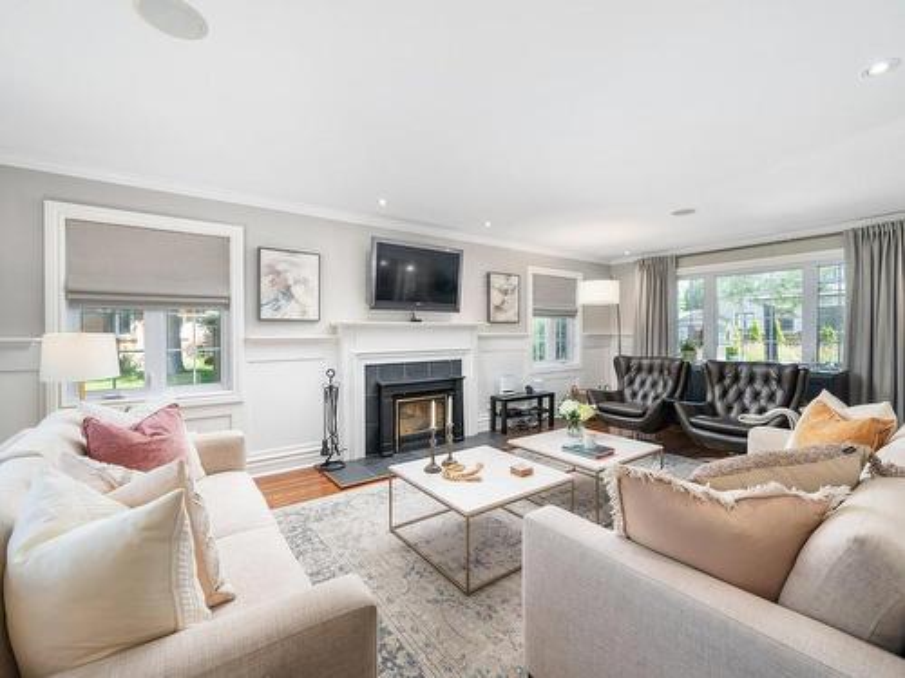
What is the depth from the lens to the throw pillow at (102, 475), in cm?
128.2
